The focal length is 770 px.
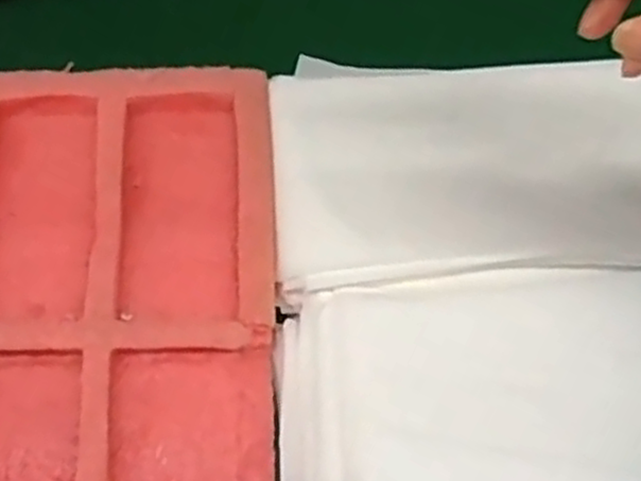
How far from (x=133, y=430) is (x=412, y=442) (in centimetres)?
14.8

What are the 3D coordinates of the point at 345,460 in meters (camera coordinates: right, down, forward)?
(0.012, 0.111, 0.389)

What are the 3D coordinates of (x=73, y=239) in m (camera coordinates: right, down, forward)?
(-0.145, -0.001, 0.439)

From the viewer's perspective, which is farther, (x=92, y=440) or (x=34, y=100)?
(x=34, y=100)

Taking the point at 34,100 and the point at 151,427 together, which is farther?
the point at 34,100

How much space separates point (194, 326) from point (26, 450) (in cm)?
11.3

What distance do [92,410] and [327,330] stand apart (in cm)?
13.1

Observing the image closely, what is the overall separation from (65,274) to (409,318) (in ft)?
0.64

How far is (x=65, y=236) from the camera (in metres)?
0.44

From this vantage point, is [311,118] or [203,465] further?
[311,118]

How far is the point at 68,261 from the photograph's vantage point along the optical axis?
43.4cm

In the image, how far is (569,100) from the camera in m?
0.47

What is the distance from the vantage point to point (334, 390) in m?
0.40

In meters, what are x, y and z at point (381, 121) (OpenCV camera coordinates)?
(0.033, -0.067, 0.446)

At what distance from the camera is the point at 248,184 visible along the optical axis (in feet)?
1.45

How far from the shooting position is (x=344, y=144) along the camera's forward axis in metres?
0.44

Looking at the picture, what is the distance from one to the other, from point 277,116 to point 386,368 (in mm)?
156

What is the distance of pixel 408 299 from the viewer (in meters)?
0.42

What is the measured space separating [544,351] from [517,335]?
0.02m

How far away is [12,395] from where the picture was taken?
40.1 cm

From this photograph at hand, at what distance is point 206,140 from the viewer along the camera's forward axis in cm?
46.8
